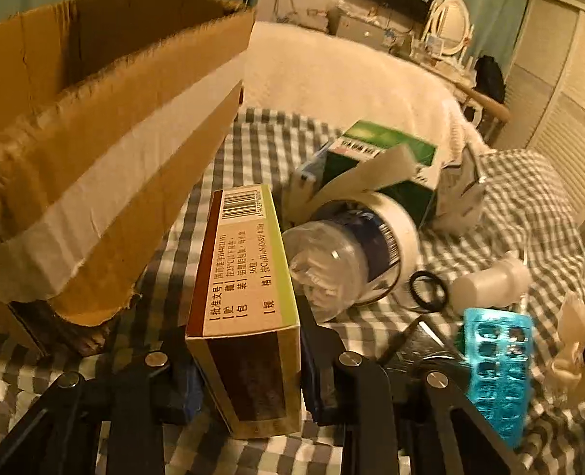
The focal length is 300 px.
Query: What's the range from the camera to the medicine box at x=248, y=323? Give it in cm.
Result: 7.1 cm.
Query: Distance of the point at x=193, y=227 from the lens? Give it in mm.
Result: 218 mm.
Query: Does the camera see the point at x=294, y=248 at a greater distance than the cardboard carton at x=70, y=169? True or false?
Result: True.
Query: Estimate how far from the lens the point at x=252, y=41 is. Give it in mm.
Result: 401 mm.
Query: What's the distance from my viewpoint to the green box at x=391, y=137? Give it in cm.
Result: 24.2 cm.
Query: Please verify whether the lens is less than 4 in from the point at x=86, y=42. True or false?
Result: False.
